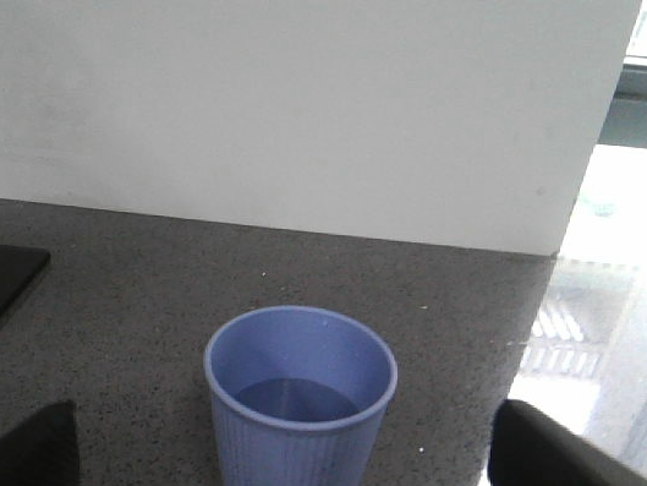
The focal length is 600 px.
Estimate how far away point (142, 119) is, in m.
0.557
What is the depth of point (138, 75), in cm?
53.5
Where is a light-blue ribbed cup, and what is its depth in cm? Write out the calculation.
Position in the image: (292, 471)
Opposite edges: (218, 447), (381, 421)
Apparent size = √((381 - 218)² + (447 - 421)²) = 165 px
True size ≈ 7.2 cm
Distance = focal length · true size / apparent size = 600 · 7.2 / 165 = 26.2 cm
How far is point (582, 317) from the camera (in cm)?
50.9
